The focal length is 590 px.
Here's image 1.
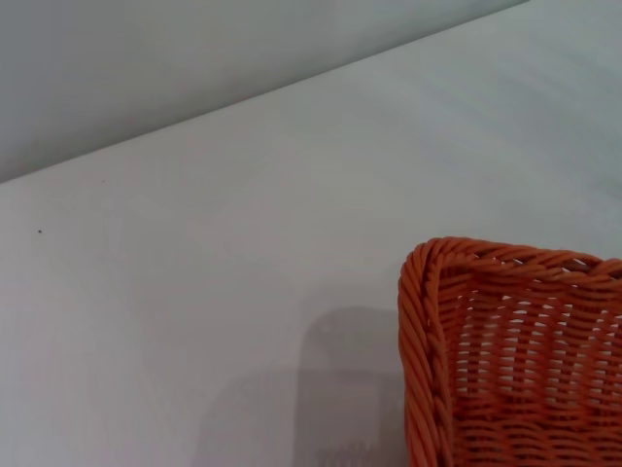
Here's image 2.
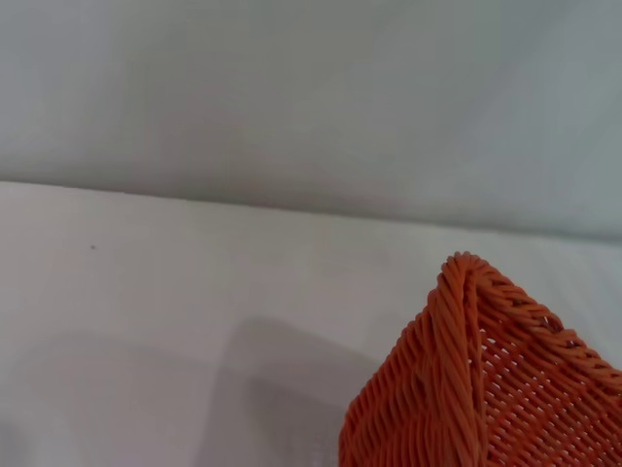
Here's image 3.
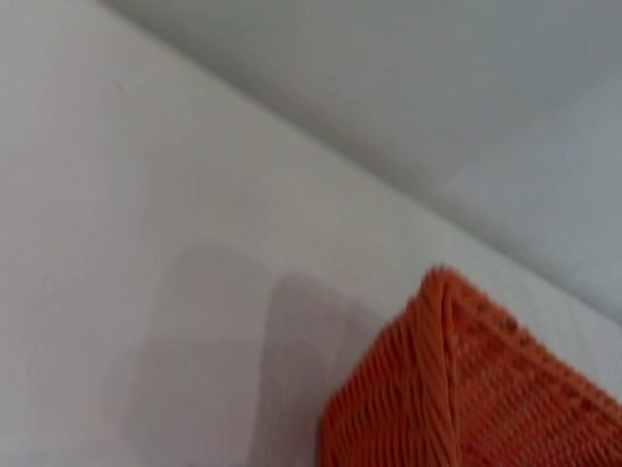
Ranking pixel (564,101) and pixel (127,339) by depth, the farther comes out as pixel (564,101).
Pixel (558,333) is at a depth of 56.0 centimetres.
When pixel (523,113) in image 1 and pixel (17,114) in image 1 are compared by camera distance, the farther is pixel (523,113) in image 1.
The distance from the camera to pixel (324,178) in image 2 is 44.6 centimetres.
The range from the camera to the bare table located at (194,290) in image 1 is 36.3 centimetres.
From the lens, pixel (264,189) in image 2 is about 44.3 centimetres away.
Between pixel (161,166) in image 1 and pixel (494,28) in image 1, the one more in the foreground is pixel (161,166) in image 1.
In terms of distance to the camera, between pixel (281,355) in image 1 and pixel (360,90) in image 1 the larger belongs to pixel (360,90) in image 1.
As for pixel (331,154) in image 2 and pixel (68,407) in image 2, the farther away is pixel (331,154) in image 2.
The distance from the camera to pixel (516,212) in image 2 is 54.4 centimetres.
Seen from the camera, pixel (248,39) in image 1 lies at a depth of 46.3 centimetres.
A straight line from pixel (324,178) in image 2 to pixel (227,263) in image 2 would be 10.6 centimetres long.
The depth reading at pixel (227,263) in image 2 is 39.0 centimetres.
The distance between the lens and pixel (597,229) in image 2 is 60.1 centimetres.
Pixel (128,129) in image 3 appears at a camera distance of 29.9 centimetres.
